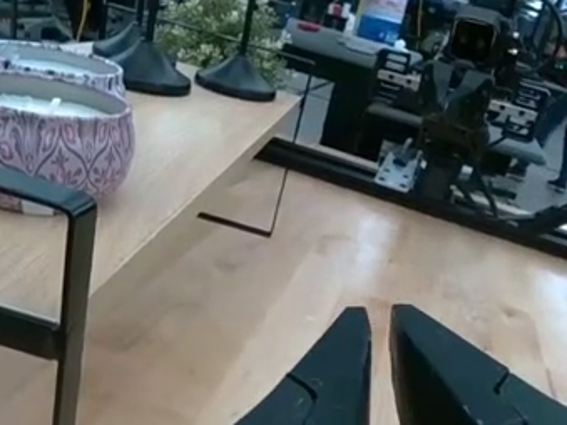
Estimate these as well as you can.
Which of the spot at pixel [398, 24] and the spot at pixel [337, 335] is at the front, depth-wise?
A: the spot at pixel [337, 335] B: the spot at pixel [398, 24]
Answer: A: the spot at pixel [337, 335]
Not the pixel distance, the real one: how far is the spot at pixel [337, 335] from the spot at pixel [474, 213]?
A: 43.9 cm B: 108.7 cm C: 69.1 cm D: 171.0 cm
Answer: C: 69.1 cm
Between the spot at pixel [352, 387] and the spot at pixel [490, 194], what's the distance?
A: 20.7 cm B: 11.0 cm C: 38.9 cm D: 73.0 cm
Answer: D: 73.0 cm
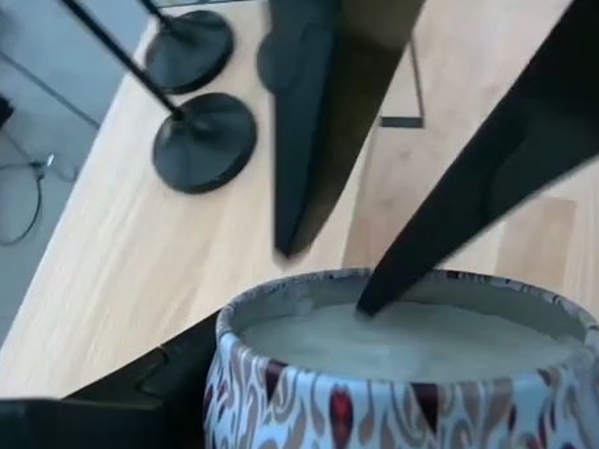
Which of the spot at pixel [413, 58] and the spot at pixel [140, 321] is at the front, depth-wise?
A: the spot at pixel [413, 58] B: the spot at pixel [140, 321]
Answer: B: the spot at pixel [140, 321]
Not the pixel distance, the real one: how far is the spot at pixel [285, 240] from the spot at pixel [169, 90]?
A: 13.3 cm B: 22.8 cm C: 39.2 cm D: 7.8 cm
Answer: B: 22.8 cm
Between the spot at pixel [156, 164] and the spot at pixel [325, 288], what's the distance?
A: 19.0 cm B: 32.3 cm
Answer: A: 19.0 cm
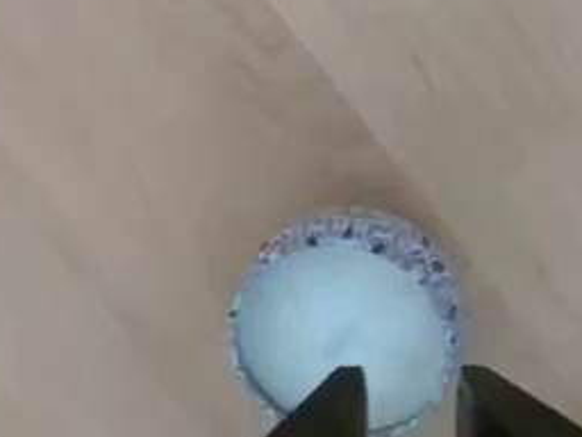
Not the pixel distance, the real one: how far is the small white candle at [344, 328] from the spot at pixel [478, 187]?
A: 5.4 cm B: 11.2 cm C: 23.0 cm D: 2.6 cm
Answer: A: 5.4 cm
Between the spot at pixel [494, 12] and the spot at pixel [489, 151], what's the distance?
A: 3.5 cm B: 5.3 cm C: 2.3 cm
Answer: A: 3.5 cm
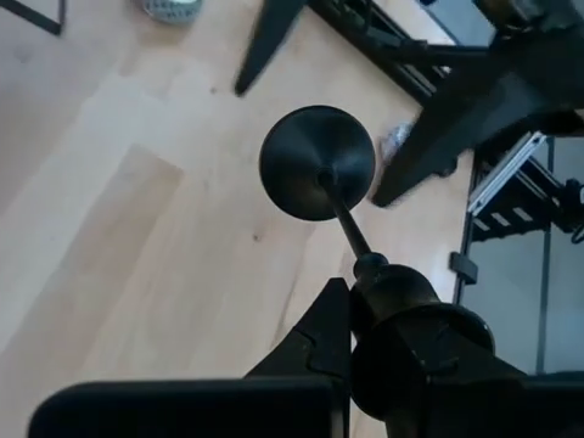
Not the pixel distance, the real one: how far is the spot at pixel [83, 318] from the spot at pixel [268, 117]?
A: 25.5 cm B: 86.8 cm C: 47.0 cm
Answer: A: 25.5 cm
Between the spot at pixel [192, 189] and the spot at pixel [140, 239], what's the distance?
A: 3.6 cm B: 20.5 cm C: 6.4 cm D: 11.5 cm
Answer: C: 6.4 cm
